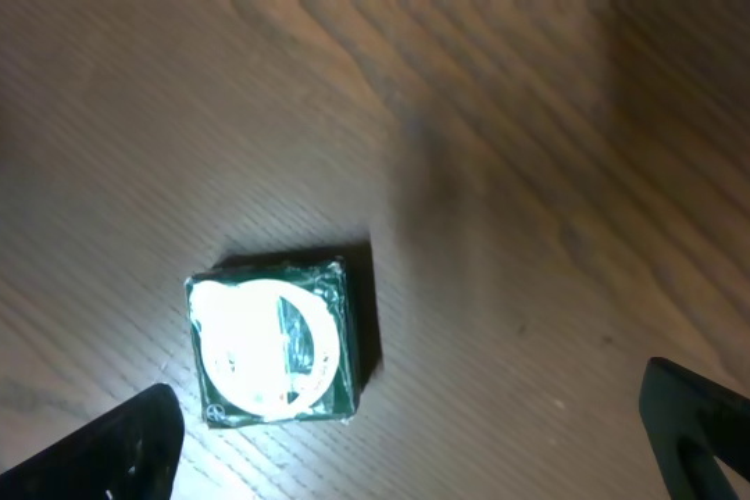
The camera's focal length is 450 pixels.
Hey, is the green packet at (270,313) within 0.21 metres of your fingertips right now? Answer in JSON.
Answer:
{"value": true}
